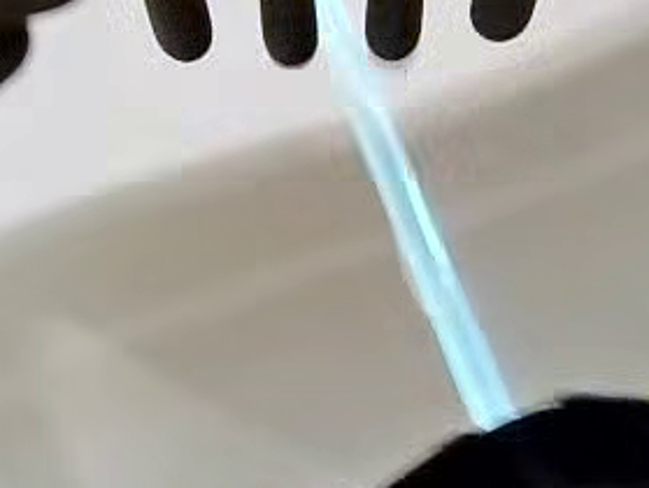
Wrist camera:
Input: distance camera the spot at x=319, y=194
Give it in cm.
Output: 64.3
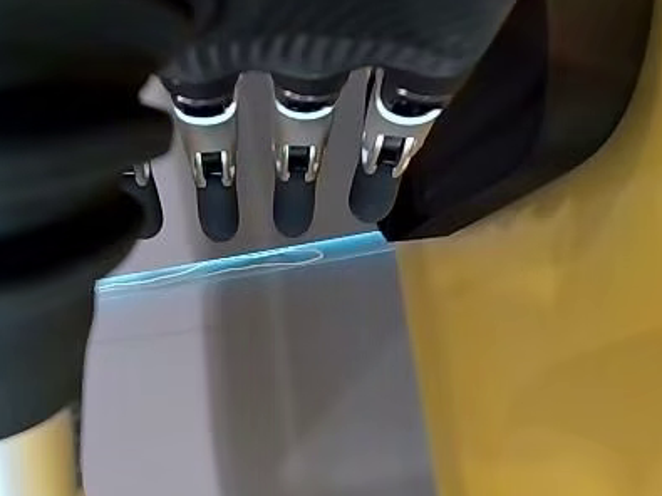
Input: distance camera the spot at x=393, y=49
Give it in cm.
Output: 8.7
